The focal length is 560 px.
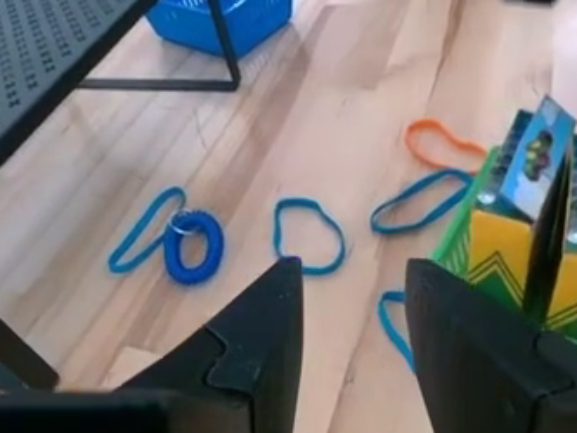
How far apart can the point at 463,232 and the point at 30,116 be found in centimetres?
22.7

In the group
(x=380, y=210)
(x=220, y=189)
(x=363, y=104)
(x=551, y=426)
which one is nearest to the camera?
(x=551, y=426)

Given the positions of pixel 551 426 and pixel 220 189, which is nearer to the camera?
pixel 551 426

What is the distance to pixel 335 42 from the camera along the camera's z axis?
1.768 feet

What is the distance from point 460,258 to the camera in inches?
10.92

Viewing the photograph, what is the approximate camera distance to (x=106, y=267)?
0.391 meters

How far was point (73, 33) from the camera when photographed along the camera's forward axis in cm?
33.5

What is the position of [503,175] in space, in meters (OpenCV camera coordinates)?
(0.093, -0.018, 0.237)

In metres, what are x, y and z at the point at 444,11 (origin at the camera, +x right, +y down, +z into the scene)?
(0.155, -0.203, 0.540)

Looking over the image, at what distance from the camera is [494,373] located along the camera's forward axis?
0.222 ft

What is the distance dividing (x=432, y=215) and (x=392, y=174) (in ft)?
0.169

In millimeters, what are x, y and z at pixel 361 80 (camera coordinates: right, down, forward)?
(64, -119, 485)

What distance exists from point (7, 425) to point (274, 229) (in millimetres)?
344

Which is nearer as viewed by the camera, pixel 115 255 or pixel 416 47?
pixel 115 255

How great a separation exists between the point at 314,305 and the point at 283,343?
0.258m

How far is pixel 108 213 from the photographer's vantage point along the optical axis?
0.431m

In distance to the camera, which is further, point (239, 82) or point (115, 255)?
point (239, 82)

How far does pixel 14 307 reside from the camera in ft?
1.257

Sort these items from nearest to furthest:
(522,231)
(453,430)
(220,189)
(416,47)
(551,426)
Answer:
1. (551,426)
2. (453,430)
3. (522,231)
4. (220,189)
5. (416,47)

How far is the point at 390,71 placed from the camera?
48.5 centimetres

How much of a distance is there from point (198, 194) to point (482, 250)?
0.240m

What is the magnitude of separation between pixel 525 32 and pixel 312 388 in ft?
1.228

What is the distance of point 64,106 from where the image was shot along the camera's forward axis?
55.5 centimetres
